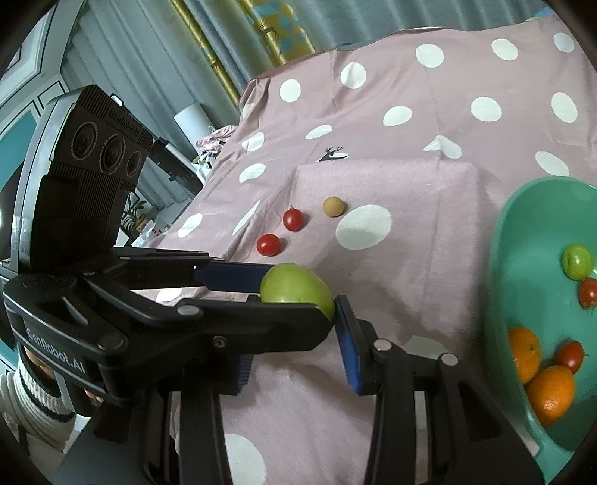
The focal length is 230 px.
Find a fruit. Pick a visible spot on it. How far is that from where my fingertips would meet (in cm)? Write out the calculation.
Where the fingertips would meet: pixel (302, 306), depth ≈ 12.9 cm
Fruit: pixel (296, 289), depth ≈ 10.5 cm
Forward = object depth - fingertip depth = 10.5 - 12.9 = -2.4 cm
Right of the fingertips ≈ -0.3 cm
Down from the fingertips ≈ -1.5 cm
Straight-line distance = sqrt(forward^2 + right^2 + down^2) = sqrt((-2.4)^2 + (-0.3)^2 + (-1.5)^2) = 2.8 cm
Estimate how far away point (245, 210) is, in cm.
39.9
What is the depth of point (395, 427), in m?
0.040
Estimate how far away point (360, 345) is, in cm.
7.5
